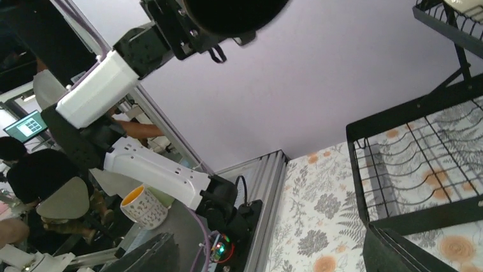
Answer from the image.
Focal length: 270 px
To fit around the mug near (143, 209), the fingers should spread ten centimetres.
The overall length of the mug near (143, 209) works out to fourteen centimetres.
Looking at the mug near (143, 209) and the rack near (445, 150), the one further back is the mug.
